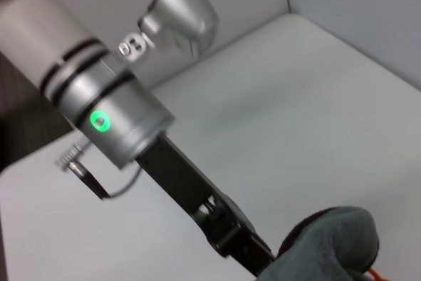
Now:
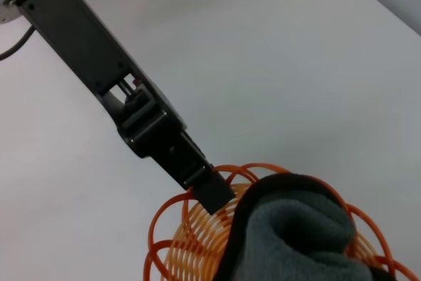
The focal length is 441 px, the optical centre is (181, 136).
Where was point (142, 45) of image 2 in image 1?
[213, 149]
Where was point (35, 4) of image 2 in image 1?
[149, 160]
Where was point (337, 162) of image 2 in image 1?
[396, 245]
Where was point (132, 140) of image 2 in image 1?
[217, 246]
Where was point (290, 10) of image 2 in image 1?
[339, 110]
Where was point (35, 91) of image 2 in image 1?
[129, 195]
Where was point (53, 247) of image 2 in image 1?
out of view
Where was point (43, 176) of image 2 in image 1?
[139, 267]
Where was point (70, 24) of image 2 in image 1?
[171, 170]
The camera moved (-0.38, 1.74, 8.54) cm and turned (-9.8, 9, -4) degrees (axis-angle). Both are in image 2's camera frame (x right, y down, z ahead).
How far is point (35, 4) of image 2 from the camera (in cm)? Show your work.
In image 1: (149, 160)
Lens distortion: small
Corrected for the turn = (149, 160) rotated by (9.8, -9, 4) degrees = (78, 79)
Parallax in y = 79 - 4 = 75 px
Pixels from centre = 79 - 136 = -57 px
Depth = (focal length · move down - pixels from centre · move ahead) / parallax = (441 · 1.74 - (-57) · 8.54) / 75 = (767.34 - (-486.78)) / 75 = 1254.12 / 75 = 16.7 cm
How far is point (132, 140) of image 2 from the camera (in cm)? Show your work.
In image 1: (217, 246)
Lens distortion: small
Corrected for the turn = (217, 246) rotated by (9.8, -9, 4) degrees = (142, 168)
Parallax in y = 168 - 140 = 28 px
Pixels from centre = 168 - 136 = 32 px
Depth = (focal length · move down - pixels from centre · move ahead) / parallax = (441 · 1.74 - 32 · 8.54) / 28 = (767.34 - 273.28) / 28 = 494.06 / 28 = 17.6 cm
